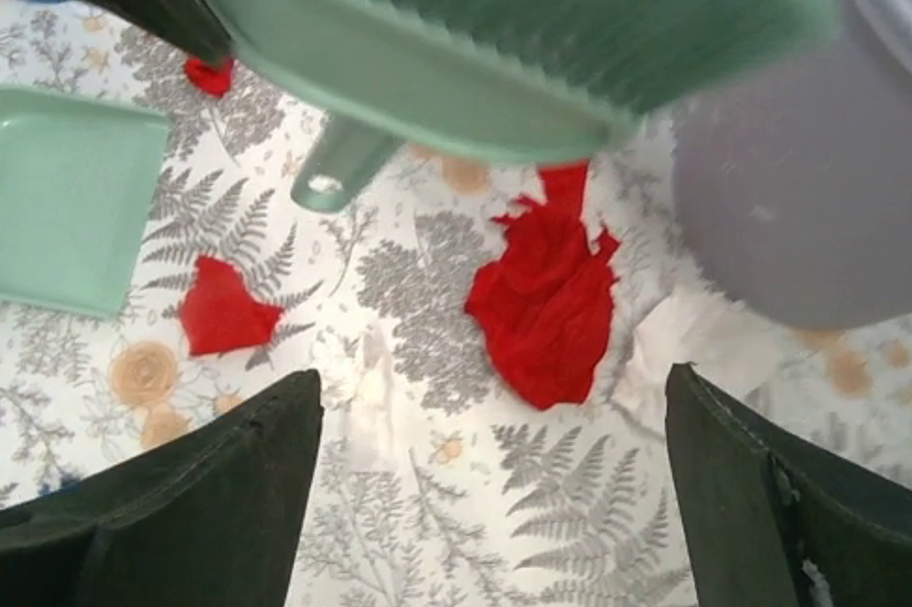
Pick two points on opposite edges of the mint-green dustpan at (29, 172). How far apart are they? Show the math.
Actual size ≈ 13.8 cm
Edges: (5, 298), (45, 92)
Size in pixels = √((45 - 5)² + (298 - 92)²) = 210 px
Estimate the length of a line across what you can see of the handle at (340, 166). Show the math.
Actual size ≈ 2.1 cm
Edges: (313, 150), (367, 183)
Size in pixels = √((367 - 313)² + (183 - 150)²) = 63 px
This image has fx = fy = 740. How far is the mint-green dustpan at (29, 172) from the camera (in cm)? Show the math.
Depth = focal length × actual size / size in pixels = 740 × 13.8 / 210 = 48.6 cm
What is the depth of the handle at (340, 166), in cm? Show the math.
Depth = focal length × actual size / size in pixels = 740 × 2.1 / 63 = 24.7 cm
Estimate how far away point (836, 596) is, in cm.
7.4
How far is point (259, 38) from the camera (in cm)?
18.4
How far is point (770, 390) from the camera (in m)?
0.468
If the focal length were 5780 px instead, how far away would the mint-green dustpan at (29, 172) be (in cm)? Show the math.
Depth = focal length × actual size / size in pixels = 5780 × 13.8 / 210 = 379.8 cm
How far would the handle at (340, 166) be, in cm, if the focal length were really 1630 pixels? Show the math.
Depth = focal length × actual size / size in pixels = 1630 × 2.1 / 63 = 54.3 cm
